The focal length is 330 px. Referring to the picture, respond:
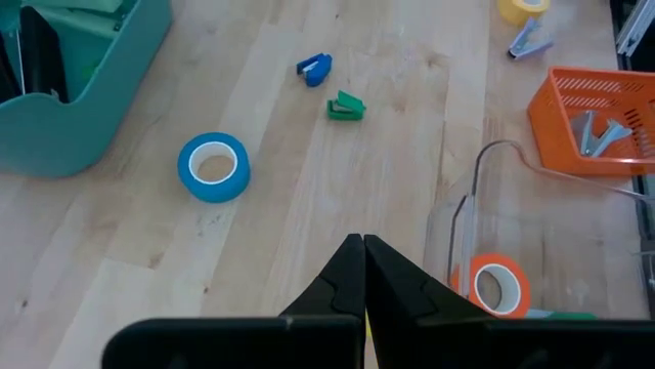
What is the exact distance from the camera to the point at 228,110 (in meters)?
0.347

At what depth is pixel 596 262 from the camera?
339 mm

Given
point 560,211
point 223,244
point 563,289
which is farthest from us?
point 560,211

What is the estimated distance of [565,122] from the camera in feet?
1.079

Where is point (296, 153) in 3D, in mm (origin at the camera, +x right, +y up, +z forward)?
(-35, 35, 339)

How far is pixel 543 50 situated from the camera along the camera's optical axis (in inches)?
16.91

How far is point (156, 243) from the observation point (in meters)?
0.290

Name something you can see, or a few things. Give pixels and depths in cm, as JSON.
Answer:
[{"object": "blue tape", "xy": [213, 166], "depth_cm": 31.5}]

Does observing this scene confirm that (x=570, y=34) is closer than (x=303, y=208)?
No

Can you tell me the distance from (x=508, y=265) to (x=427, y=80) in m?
0.227

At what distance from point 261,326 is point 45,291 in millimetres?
328

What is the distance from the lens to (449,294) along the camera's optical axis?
6.6cm

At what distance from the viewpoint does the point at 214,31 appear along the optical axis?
381 mm

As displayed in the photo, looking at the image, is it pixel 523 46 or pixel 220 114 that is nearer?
pixel 220 114

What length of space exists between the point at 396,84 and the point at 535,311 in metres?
0.275

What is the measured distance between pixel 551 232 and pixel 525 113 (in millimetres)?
146

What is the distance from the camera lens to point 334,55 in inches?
15.38

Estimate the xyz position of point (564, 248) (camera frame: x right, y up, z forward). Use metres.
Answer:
(0.243, -0.063, 0.340)
